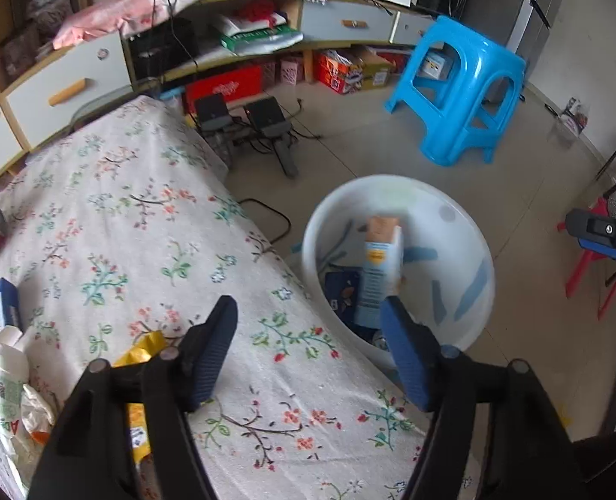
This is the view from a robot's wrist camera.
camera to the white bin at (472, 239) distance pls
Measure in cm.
23.5 centimetres
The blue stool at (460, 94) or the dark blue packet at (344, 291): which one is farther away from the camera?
The blue stool
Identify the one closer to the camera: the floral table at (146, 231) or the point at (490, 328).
The floral table at (146, 231)
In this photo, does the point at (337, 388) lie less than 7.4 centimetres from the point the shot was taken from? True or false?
False
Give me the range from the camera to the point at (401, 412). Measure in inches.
5.6 inches
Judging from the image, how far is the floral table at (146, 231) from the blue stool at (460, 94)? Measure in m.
0.834 metres
